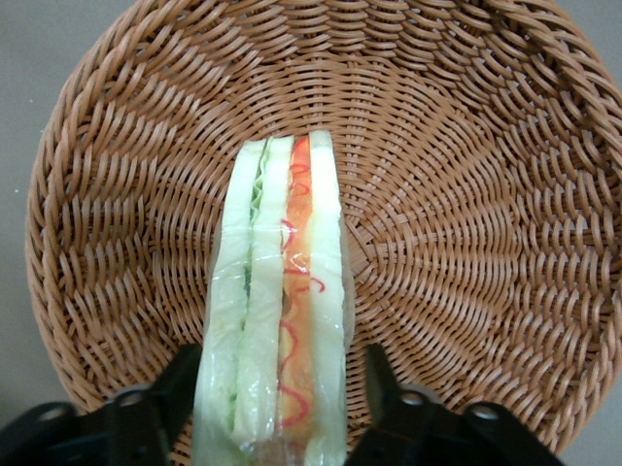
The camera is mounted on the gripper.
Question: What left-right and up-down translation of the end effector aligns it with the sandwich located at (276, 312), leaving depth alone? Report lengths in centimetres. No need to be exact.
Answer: 0 cm left and 3 cm up, then it's aligned.

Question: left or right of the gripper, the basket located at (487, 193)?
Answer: Easy: right.

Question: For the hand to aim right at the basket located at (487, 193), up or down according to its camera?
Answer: I'd say up.

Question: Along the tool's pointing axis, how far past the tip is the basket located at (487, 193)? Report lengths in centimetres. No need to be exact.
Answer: Close to 6 cm.

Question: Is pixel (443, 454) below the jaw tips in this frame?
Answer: Yes.

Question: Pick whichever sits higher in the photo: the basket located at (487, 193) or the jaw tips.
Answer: The basket located at (487, 193) is higher in the photo.

